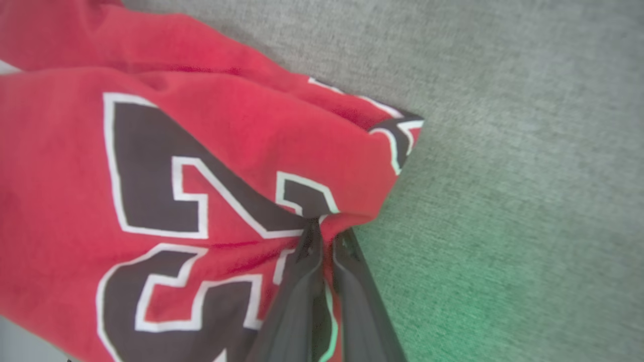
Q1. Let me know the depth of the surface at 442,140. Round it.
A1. Around 9 cm

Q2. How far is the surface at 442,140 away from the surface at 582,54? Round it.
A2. Around 5 cm

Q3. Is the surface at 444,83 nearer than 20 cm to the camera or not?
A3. Yes

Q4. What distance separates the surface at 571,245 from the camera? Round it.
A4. Around 8 cm

